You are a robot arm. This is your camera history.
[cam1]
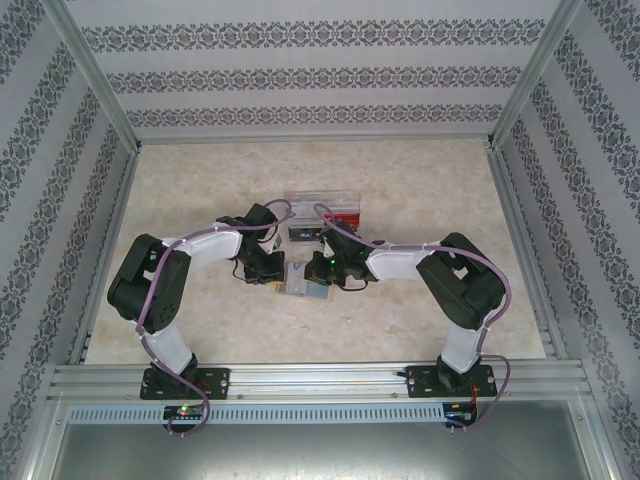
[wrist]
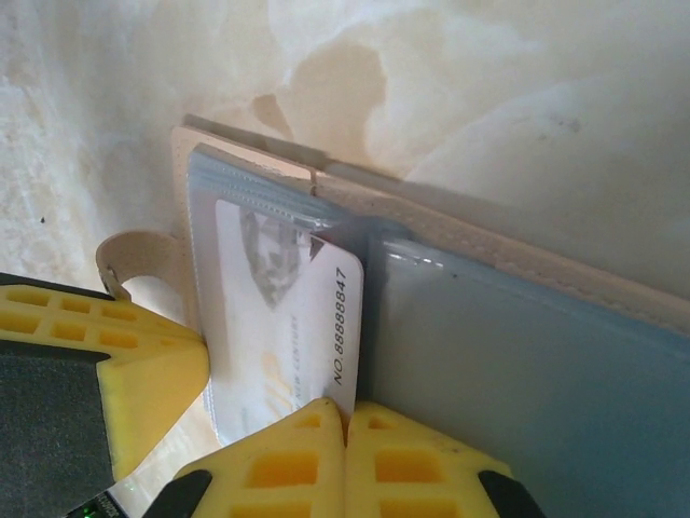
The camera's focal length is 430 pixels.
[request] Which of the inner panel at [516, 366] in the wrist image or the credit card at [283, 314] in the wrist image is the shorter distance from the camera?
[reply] the inner panel
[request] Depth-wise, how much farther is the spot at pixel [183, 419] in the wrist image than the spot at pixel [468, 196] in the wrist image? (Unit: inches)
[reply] 4.6 inches
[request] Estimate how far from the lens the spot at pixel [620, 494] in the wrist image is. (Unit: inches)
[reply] 2.6 inches
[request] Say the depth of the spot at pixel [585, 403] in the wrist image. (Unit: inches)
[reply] 2.6 inches
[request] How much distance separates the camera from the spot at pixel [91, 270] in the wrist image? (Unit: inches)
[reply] 8.7 inches
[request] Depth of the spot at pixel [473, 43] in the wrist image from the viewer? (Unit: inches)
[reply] 2.6 inches
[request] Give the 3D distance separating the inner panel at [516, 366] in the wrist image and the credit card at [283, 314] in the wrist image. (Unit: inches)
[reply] 2.1 inches
